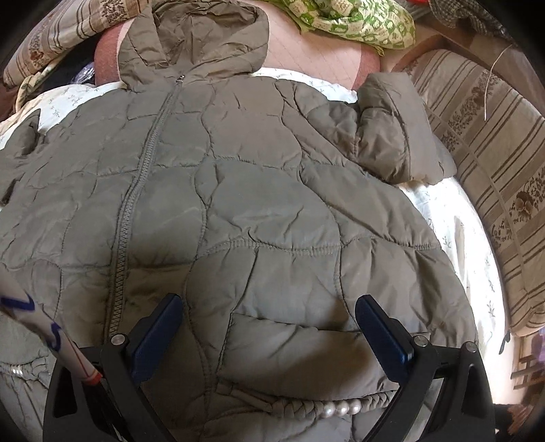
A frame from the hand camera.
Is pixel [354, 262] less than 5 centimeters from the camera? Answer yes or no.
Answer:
no
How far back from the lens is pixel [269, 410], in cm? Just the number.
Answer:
7.7
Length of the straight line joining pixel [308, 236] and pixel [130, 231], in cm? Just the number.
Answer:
11.9
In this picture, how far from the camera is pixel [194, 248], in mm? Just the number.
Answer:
119
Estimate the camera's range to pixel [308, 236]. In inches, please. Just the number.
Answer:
5.3
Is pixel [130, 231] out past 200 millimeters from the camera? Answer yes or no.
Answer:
no
